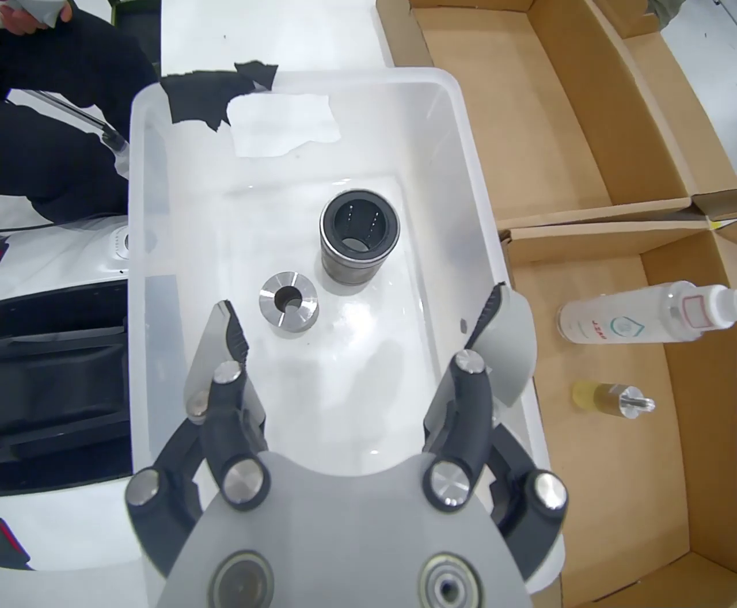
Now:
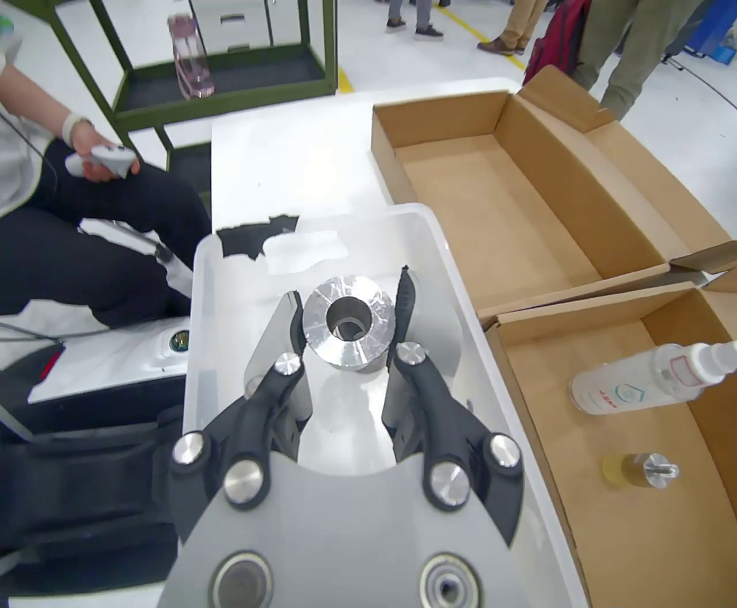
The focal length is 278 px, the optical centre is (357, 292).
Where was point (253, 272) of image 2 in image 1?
[214, 149]
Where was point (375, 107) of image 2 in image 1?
out of view
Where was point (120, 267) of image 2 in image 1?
[55, 147]
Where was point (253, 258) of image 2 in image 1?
[214, 127]
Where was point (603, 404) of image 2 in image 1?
[592, 334]
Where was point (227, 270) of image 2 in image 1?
[178, 143]
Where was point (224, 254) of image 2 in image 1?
[174, 119]
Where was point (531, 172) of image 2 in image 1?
[562, 69]
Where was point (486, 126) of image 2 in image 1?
[521, 2]
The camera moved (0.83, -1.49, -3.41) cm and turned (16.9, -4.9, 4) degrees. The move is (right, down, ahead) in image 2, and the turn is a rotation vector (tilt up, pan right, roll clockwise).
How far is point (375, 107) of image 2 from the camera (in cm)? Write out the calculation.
Same point in image 1: out of view, so can't triangulate
Estimated depth ≈ 36.5 cm
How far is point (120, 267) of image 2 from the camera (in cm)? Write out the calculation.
Same point in image 1: (55, 147)
Lens distortion: too large to triangulate
Estimated depth ≈ 48.3 cm
